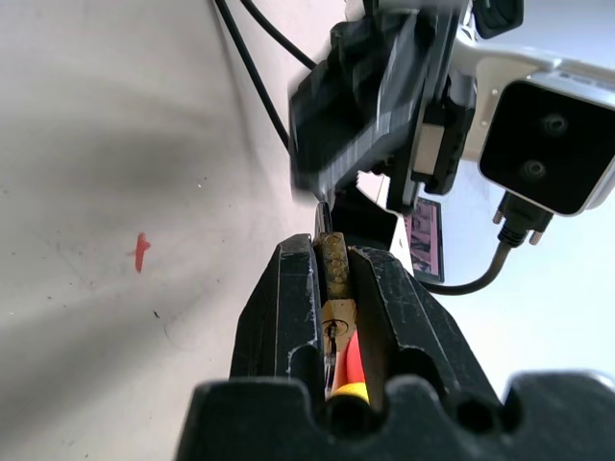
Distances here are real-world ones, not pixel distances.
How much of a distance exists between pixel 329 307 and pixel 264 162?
0.612 feet

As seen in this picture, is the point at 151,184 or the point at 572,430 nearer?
the point at 572,430

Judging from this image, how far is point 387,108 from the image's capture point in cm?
11.6

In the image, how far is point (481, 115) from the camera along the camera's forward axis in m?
0.154

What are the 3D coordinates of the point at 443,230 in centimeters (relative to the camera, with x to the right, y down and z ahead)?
(36.8, -0.3, 101.9)

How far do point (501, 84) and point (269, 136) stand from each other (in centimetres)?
15.9

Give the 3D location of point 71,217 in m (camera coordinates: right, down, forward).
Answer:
(-0.082, -0.005, 0.132)

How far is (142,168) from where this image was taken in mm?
163

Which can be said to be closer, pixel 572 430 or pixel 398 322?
pixel 572 430

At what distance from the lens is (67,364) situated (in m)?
0.128

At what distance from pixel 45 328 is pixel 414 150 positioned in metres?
0.141

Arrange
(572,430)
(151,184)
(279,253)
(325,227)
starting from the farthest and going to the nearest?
(151,184) > (325,227) > (279,253) > (572,430)

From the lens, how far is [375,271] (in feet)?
0.266

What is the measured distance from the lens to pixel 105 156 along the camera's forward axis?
146 mm

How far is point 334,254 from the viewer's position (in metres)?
0.096

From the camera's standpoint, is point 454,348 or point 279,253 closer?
point 454,348

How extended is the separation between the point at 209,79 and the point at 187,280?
11.1 centimetres

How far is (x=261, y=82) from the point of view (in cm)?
24.2

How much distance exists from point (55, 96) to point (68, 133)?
0.012m

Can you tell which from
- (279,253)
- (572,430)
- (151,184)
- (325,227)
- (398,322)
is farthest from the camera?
(151,184)

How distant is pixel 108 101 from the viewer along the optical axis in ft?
0.487

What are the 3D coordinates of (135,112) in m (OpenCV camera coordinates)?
(-0.072, -0.051, 0.161)

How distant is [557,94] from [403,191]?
0.200ft
